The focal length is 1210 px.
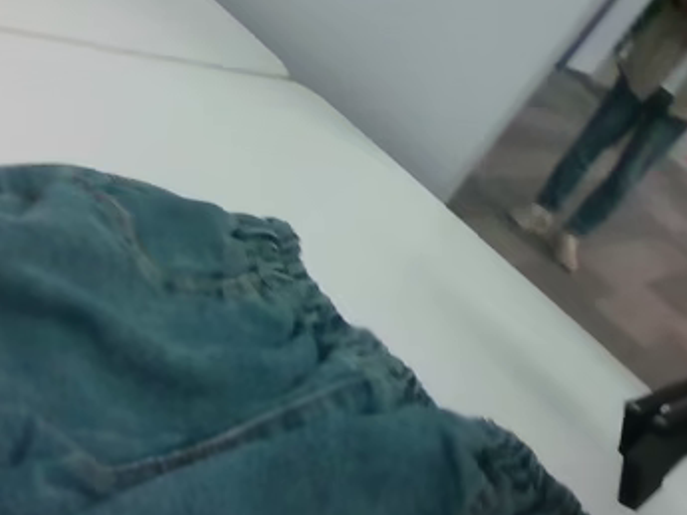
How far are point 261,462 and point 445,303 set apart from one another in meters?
0.333

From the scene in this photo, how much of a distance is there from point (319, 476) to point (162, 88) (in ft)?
1.135

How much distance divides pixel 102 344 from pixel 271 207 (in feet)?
0.849

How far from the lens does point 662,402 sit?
40.0cm

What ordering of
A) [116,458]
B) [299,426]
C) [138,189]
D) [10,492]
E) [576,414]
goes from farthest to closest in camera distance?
[576,414]
[138,189]
[299,426]
[116,458]
[10,492]

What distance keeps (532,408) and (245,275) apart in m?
0.211

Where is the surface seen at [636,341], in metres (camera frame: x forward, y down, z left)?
(3.112, 0.212, -0.744)

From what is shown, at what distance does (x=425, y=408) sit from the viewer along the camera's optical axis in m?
0.479

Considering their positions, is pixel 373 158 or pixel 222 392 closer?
pixel 222 392

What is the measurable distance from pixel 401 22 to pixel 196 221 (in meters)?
0.437

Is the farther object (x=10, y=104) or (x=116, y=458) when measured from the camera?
(x=10, y=104)

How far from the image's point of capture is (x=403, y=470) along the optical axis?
44.8cm

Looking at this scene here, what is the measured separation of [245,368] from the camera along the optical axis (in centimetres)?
44.8

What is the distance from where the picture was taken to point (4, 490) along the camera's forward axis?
30.4 cm

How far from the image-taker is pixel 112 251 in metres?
0.446

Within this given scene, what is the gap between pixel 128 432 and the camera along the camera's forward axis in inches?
15.03

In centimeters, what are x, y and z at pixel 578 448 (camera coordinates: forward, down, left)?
(64.7, 10.1, -12.4)

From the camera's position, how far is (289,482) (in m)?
0.391

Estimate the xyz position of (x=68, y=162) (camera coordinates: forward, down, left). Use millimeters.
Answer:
(539, -43, 122)

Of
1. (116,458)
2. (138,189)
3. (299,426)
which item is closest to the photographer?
(116,458)

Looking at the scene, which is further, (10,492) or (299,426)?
(299,426)

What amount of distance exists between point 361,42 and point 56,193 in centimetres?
50.2

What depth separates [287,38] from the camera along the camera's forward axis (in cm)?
94.0
